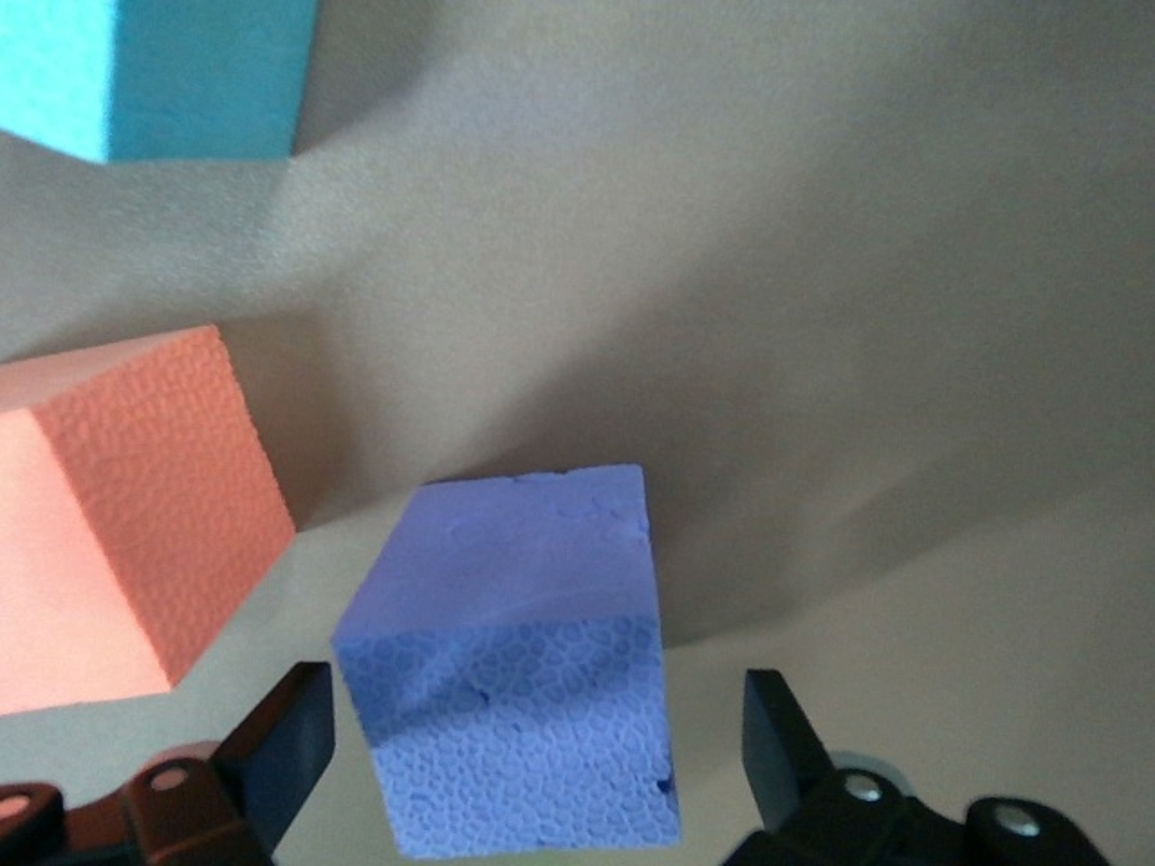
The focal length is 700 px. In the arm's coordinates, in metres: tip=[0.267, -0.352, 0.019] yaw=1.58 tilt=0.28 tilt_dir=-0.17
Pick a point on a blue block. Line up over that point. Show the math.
Blue block: pixel (163, 73)
Where the gripper would land: (539, 705)
Gap right in the image ≈ -0.046 m
Gap up in the image ≈ 0.131 m
Image right, in the arm's axes = (cos(yaw), sin(yaw)) = (cos(1.58), sin(1.58)) = (-0.009, 1.000)
Image up, in the arm's axes = (-sin(yaw), cos(yaw)) = (-1.000, -0.009)
Move = gap right × image right + gap up × image up = -0.046 × (-0.009, 1.000) + 0.131 × (-1.000, -0.009) = (-0.131, -0.047) m
Target = tip + move = (0.267, -0.352) + (-0.131, -0.047) = (0.136, -0.399) m
Length of the move = √((-0.131)² + (-0.047)²) = 0.139 m
Lined up already (within 0.02 m)? 0.139 ≥ 0.02, so no
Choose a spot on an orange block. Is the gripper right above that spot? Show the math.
Orange block: pixel (127, 524)
Where the gripper would land: (539, 705)
Gap right in the image ≈ -0.071 m
Gap up in the image ≈ 0.059 m
Image right, in the arm's axes = (cos(yaw), sin(yaw)) = (cos(1.58), sin(1.58)) = (-0.009, 1.000)
Image up, in the arm's axes = (-sin(yaw), cos(yaw)) = (-1.000, -0.009)
Move = gap right × image right + gap up × image up = -0.071 × (-0.009, 1.000) + 0.059 × (-1.000, -0.009) = (-0.058, -0.072) m
Target = tip + move = (0.267, -0.352) + (-0.058, -0.072) = (0.209, -0.424) m
Length of the move = √((-0.058)² + (-0.072)²) = 0.092 m
Lined up (within 0.02 m)? 0.092 ≥ 0.02, so no
